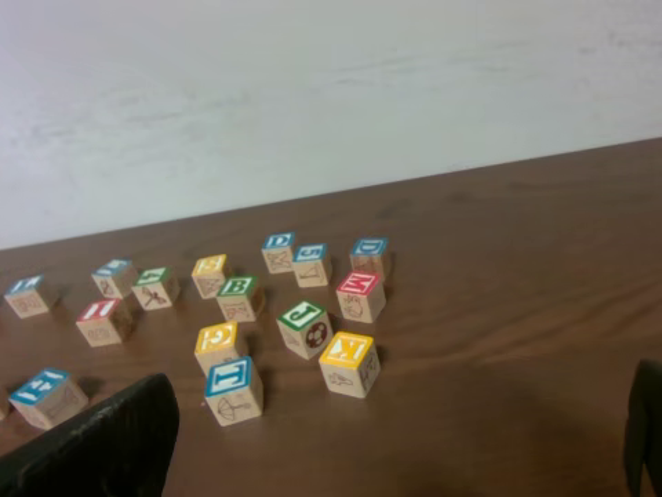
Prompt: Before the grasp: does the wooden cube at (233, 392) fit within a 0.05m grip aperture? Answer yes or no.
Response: Yes

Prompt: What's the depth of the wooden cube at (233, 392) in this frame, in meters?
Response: 0.293

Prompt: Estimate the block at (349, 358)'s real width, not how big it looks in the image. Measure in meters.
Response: 0.043

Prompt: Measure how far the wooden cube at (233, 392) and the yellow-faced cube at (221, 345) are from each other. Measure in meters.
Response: 0.051

